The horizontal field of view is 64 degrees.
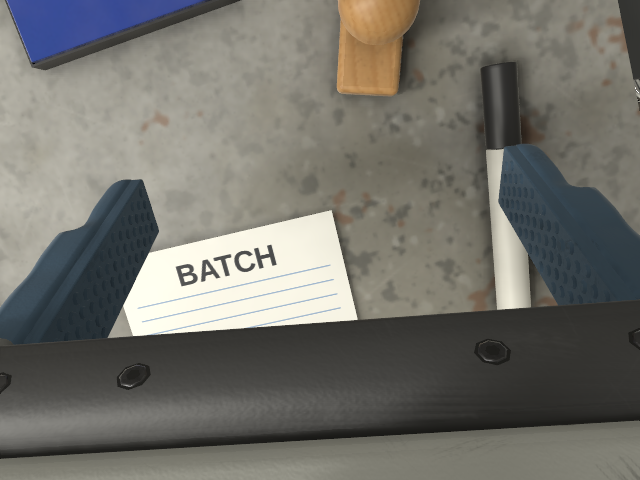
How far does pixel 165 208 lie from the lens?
0.919 ft

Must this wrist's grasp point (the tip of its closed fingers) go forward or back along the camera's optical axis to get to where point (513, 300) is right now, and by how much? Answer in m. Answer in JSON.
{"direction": "forward", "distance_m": 0.102}

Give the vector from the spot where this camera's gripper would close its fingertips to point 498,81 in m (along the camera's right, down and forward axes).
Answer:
(0.084, -0.060, 0.081)

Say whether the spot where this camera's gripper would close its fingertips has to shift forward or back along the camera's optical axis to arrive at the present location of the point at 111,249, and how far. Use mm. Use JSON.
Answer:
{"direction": "back", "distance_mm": 29}

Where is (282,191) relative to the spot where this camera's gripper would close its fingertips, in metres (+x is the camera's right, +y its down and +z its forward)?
(-0.021, -0.010, 0.112)

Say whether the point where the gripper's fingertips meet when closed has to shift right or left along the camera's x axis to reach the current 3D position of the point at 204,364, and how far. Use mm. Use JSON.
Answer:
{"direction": "left", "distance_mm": 17}

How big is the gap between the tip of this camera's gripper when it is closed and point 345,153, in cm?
11.2

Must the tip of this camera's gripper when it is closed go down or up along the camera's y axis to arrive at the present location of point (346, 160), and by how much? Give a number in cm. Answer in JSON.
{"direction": "up", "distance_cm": 2.6}

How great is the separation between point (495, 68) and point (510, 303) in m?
0.12

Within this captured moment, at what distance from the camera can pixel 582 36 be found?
254 millimetres

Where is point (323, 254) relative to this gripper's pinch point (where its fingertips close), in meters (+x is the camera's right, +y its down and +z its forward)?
(0.001, 0.024, 0.116)

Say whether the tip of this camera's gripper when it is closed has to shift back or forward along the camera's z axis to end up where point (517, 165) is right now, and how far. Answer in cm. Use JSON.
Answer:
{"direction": "back", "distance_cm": 1.9}

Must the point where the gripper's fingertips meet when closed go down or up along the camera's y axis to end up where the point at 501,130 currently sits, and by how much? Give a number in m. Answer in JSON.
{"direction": "up", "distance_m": 0.037}

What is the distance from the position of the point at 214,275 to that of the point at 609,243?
8.40 inches

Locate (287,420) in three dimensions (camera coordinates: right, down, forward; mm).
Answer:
(-4, 23, 64)

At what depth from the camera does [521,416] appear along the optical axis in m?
0.06

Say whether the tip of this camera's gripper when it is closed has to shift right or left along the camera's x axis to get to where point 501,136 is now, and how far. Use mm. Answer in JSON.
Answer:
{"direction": "right", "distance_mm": 87}

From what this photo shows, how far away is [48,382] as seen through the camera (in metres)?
0.07

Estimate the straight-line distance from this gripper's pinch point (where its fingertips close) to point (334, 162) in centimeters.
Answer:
11.1

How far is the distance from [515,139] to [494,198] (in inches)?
1.19
